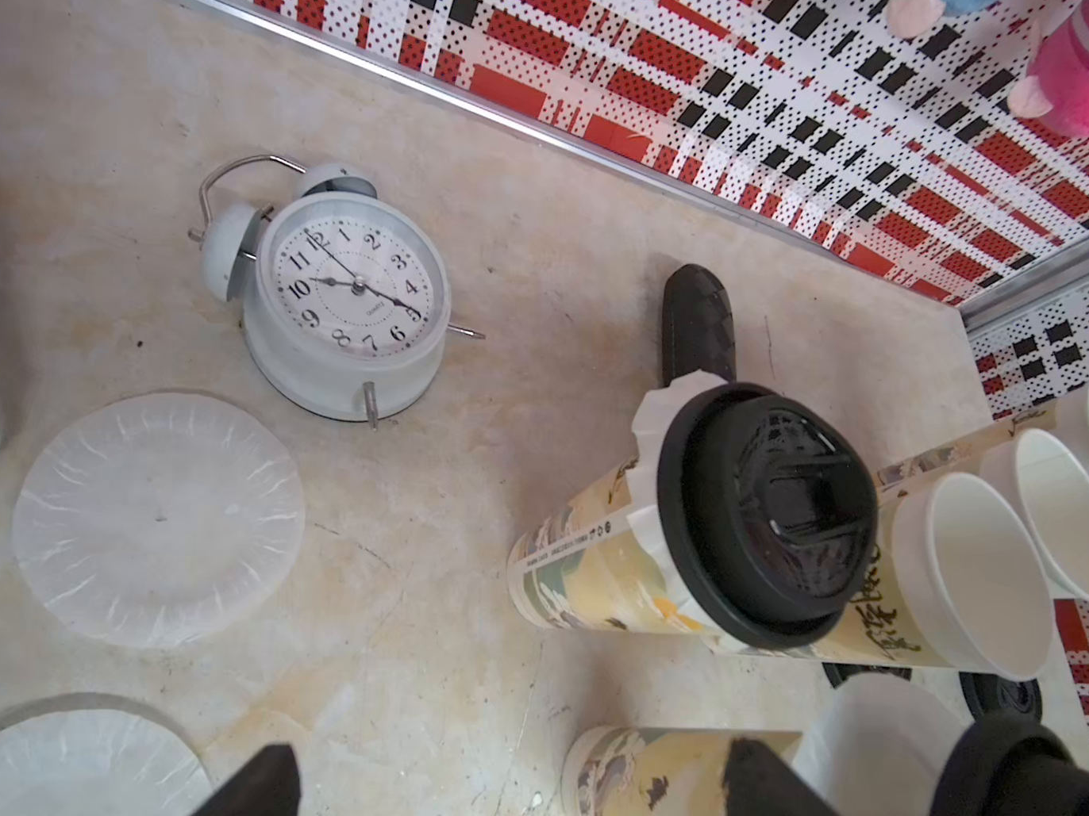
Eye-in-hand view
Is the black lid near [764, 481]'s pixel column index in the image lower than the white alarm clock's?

no

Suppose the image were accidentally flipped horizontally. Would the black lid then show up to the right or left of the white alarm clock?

left

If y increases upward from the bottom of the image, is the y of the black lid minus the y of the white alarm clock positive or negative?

negative

